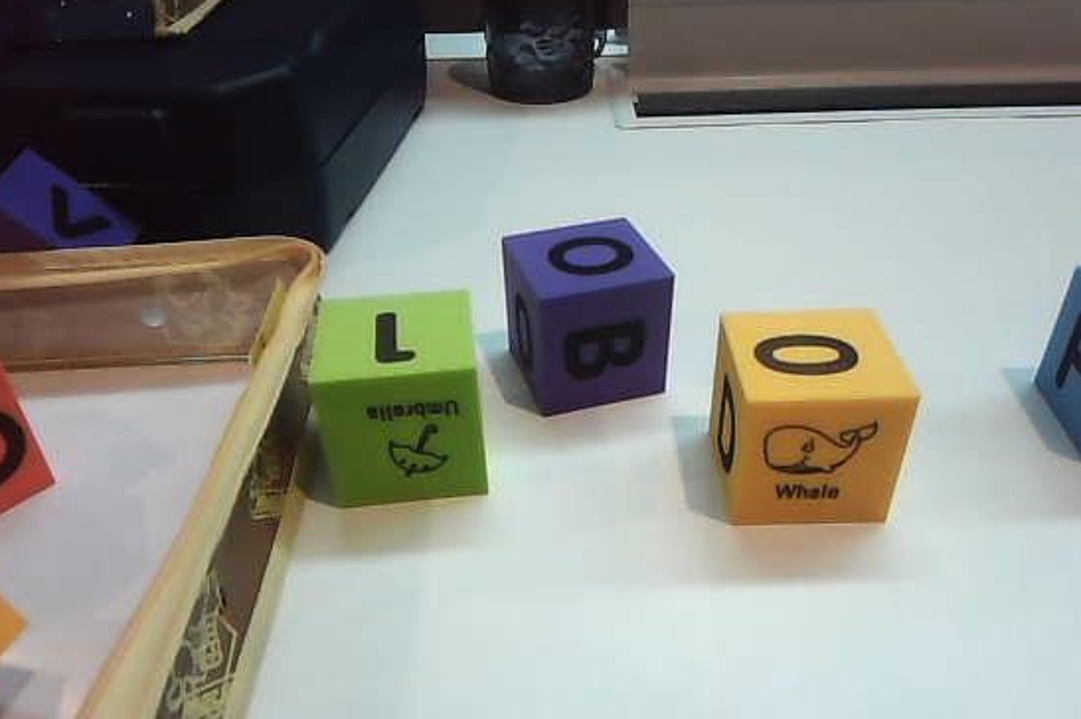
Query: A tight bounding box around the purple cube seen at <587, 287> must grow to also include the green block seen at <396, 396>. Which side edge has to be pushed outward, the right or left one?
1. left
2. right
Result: 1
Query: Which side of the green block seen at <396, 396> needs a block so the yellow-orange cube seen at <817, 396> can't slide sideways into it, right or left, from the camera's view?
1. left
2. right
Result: 2
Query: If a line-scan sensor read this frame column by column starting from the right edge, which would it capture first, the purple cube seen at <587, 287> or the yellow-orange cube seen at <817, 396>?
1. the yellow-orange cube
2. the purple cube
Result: 1
